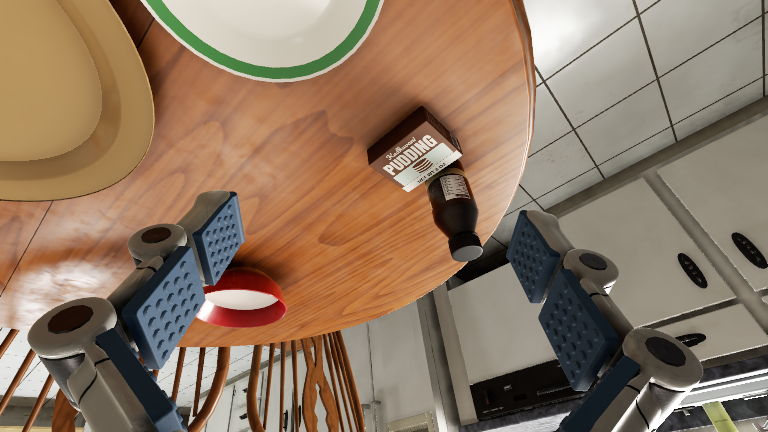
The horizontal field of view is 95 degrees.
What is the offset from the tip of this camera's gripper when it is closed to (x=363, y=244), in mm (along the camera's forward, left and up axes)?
(438, 31, -43)

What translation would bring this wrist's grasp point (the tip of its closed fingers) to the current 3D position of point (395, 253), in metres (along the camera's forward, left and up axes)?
(0.471, -0.022, -0.062)

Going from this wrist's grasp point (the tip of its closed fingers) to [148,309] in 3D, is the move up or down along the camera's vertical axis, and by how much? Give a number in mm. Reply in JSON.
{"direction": "down", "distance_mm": 19}

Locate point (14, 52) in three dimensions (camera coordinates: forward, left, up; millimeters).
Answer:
(293, 306, 135)

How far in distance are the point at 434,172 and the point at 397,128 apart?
0.071 meters

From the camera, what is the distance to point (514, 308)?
1.690m

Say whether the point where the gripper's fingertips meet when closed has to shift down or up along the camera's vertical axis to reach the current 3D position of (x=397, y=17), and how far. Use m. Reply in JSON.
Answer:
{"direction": "up", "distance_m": 0.176}

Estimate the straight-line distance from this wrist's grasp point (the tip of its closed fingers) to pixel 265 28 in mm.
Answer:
247

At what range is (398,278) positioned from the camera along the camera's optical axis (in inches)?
26.88

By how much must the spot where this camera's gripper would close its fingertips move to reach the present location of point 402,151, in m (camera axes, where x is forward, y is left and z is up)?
(0.253, -0.023, 0.075)

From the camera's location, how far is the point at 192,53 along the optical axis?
0.314 metres

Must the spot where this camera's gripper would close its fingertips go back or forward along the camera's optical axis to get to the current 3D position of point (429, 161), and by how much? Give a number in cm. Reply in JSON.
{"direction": "forward", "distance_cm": 26.9}

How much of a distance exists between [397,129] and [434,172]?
0.232 ft

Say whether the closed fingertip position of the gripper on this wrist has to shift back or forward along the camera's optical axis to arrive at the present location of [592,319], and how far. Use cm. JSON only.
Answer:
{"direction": "back", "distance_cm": 5.0}

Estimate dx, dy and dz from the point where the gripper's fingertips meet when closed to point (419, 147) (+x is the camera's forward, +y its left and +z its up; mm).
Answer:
(251, -41, 79)

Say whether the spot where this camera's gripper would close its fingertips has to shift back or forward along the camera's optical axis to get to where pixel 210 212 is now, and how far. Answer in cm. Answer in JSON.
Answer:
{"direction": "back", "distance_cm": 2.2}

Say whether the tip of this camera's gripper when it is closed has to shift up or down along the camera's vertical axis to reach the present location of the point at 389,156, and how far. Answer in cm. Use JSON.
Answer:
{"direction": "up", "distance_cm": 7.0}

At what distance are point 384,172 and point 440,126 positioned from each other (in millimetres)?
82

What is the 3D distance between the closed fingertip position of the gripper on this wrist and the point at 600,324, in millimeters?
80

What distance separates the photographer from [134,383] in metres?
0.067
